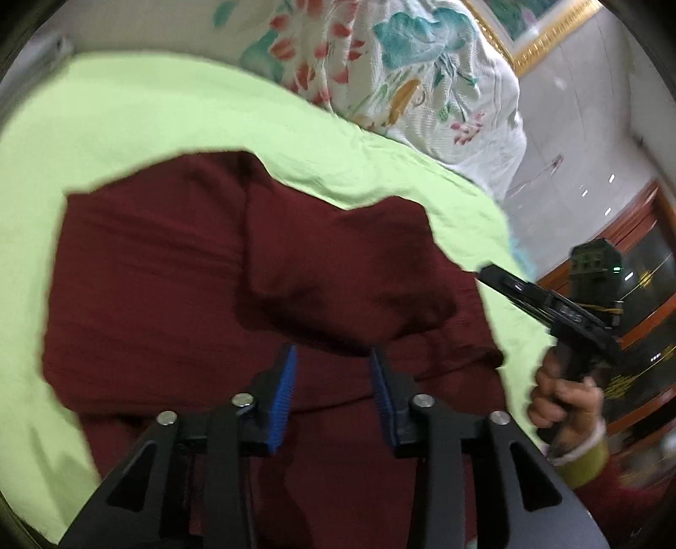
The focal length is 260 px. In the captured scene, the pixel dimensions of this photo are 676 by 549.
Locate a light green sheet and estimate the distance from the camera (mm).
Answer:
(177, 122), 216 mm

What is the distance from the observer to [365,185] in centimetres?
38.0

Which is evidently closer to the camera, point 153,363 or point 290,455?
point 153,363

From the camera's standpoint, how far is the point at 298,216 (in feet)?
0.777

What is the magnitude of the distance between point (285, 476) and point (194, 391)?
8.0cm

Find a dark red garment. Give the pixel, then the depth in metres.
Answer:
[203,270], 0.171 metres

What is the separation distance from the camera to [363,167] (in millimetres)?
398

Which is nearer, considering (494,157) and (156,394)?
(156,394)

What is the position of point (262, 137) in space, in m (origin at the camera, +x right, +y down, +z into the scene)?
(-0.091, -0.188, 0.287)

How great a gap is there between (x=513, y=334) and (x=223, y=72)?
2.306 feet

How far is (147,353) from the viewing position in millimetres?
120

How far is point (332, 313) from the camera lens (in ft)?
0.657

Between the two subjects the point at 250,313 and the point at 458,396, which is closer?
the point at 250,313

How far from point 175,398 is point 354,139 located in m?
0.470

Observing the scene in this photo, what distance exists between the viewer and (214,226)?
0.631 feet

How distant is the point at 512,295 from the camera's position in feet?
0.618

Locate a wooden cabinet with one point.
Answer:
[633, 295]

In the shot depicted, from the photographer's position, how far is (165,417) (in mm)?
63

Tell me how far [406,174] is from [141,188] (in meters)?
0.450

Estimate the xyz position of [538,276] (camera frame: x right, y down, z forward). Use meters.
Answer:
(1.646, -0.071, 1.637)
